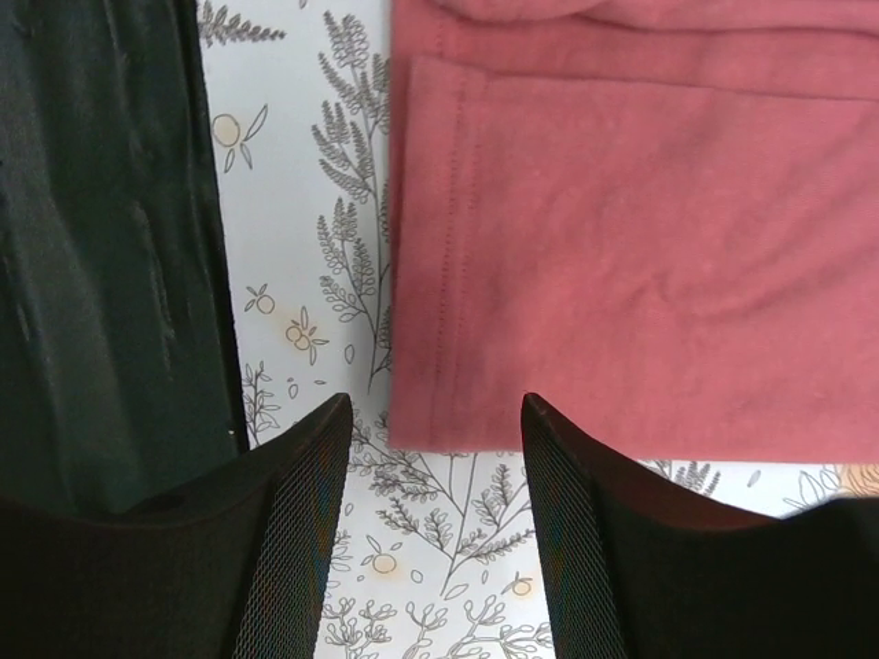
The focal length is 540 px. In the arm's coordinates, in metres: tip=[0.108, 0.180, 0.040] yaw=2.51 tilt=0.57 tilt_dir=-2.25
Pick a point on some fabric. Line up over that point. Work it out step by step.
Fabric: at (636, 232)
Going straight down, the gripper lands at: (433, 369)
Gap right in the image: about 0.063 m
Gap up in the image: about 0.043 m
Image right, in the arm's axes = (cos(yaw), sin(yaw)) = (cos(2.51), sin(2.51)) = (-0.807, 0.590)
Image up, in the arm's axes = (-sin(yaw), cos(yaw)) = (-0.590, -0.807)
Move = gap right * image right + gap up * image up = 0.063 * (-0.807, 0.590) + 0.043 * (-0.590, -0.807) = (-0.076, 0.002) m
New position = tip + move = (0.108, 0.180) + (-0.076, 0.002) = (0.032, 0.182) m
Length of the move = sqrt((-0.076)^2 + 0.002^2) = 0.076 m
Lined up before moving (within 0.02 m)? 0.076 >= 0.02, so no
